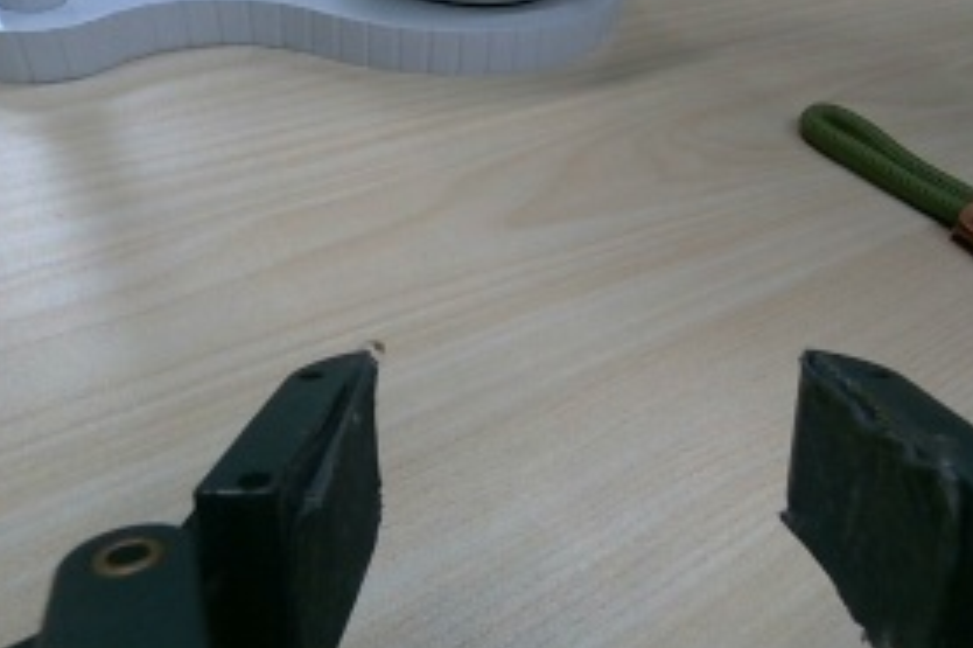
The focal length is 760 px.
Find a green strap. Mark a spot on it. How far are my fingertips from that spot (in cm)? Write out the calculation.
Where the fingertips would meet: pixel (589, 400), depth ≈ 11.4 cm
Green strap: pixel (838, 131), depth ≈ 25.7 cm
Ahead = object depth - fingertip depth = 25.7 - 11.4 = 14.3 cm
Right of the fingertips ≈ 9.7 cm
Down from the fingertips ≈ -8.2 cm
Total distance = sqrt(ahead^2 + right^2 + down^2) = sqrt(14.3^2 + 9.7^2 + (-8.2)^2) = 19.1 cm
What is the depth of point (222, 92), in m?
0.232
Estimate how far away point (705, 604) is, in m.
0.136
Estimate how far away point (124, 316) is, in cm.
16.3
